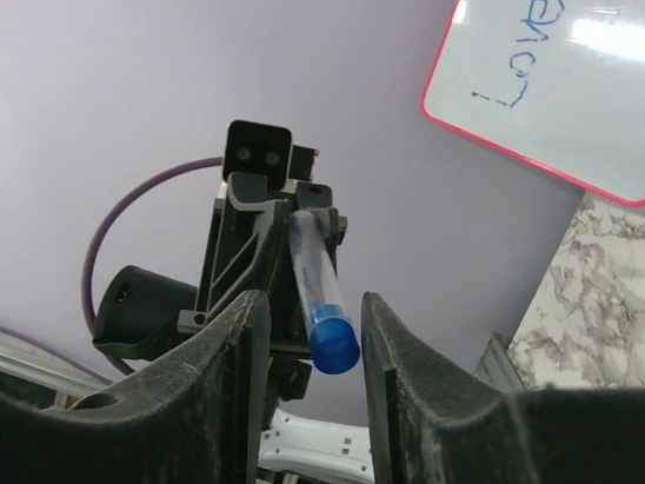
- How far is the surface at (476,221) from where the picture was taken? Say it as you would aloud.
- seventy-one centimetres
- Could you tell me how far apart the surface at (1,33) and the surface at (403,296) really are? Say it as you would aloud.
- sixty-seven centimetres
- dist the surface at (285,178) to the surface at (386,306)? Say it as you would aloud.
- twenty-two centimetres
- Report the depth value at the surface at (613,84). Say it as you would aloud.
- forty-eight centimetres
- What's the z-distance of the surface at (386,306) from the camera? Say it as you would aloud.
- twelve centimetres
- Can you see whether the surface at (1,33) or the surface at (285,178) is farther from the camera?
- the surface at (1,33)
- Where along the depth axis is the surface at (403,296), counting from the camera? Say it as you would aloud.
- seventy-six centimetres
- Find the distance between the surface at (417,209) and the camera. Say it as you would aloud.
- seventy-two centimetres
